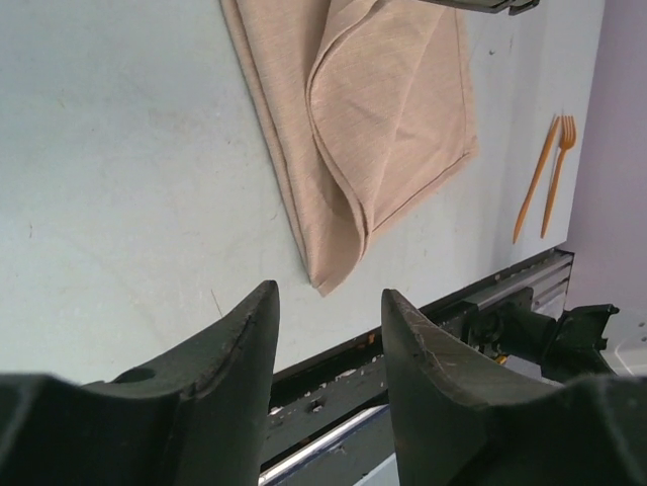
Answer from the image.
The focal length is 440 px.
Give the depth of the point at [163, 452] relative to the camera. Round it.
Answer: 2 inches
If I drew a straight line from the point at [163, 452] to the point at [493, 281], how long would it be? Round it.
Answer: 22 inches
Which has the lower depth value, the point at [48, 260] or the point at [277, 367]?
Answer: the point at [48, 260]
Distance of the point at [493, 281] from the lens? Round it.
Answer: 22 inches
Please identify which of the point at [273, 443] and the point at [417, 191] is nearest the camera.
Answer: the point at [273, 443]
